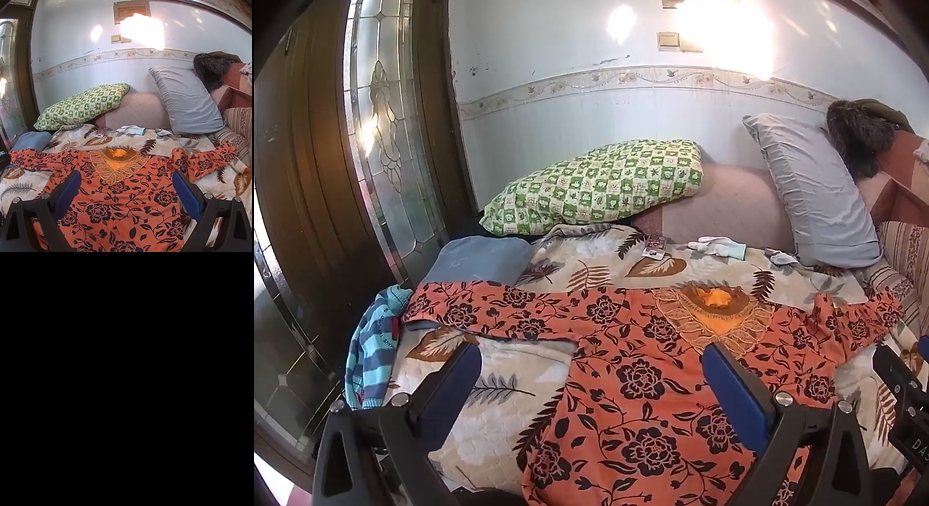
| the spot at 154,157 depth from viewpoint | 0.508 meters |
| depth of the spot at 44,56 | 0.952 meters |
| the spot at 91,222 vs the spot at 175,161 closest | The spot at 91,222 |
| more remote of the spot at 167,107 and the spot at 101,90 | The spot at 101,90 |
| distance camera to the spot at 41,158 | 0.497 meters |
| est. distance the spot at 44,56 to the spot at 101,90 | 0.953 meters |
